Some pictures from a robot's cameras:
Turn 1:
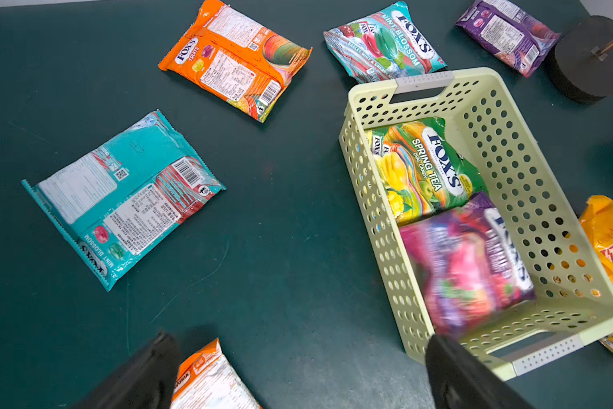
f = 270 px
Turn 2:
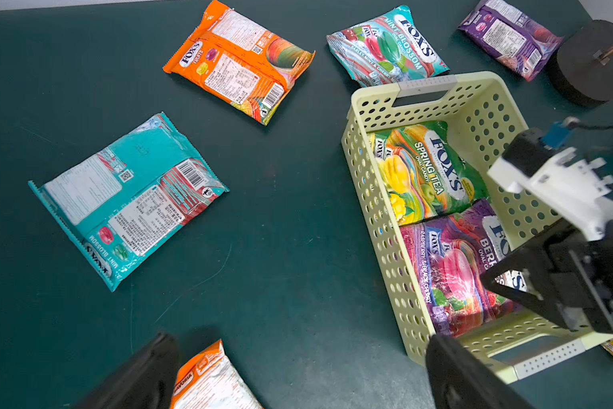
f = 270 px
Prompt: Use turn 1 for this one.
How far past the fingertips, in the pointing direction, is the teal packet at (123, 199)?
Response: The teal packet at (123, 199) is 19.2 cm ahead.

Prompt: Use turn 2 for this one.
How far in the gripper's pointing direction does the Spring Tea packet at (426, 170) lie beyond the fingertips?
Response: About 26.3 cm, forward only.

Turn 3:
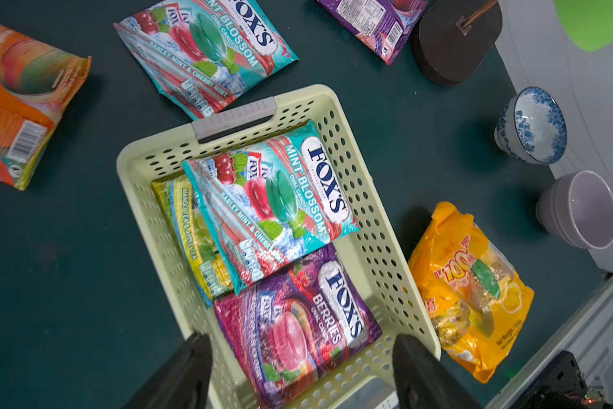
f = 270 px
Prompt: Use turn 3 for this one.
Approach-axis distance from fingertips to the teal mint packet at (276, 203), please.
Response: That'd be 18.1 cm.

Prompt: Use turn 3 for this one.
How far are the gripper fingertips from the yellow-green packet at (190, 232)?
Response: Distance is 20.6 cm.

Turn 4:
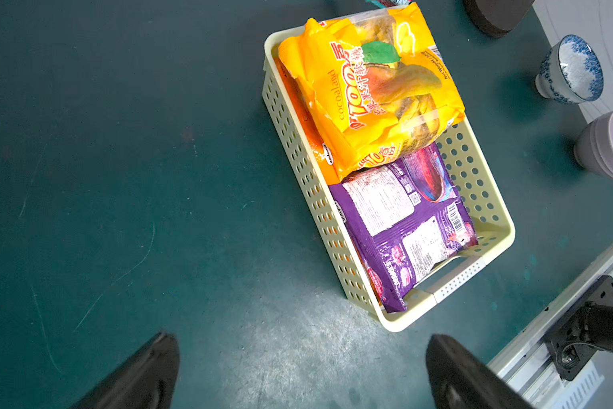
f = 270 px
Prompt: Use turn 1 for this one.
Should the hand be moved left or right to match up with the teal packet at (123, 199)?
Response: Left.

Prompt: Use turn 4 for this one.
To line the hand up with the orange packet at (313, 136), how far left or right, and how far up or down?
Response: Approximately 1.0 cm to the right and 1.8 cm up.

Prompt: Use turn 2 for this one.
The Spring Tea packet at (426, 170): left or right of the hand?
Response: The Spring Tea packet at (426, 170)? right.

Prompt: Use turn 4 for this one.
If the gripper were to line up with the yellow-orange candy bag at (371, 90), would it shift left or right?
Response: Going by the photo, right.

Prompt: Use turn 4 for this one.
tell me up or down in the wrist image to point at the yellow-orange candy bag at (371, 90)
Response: In the picture, up.

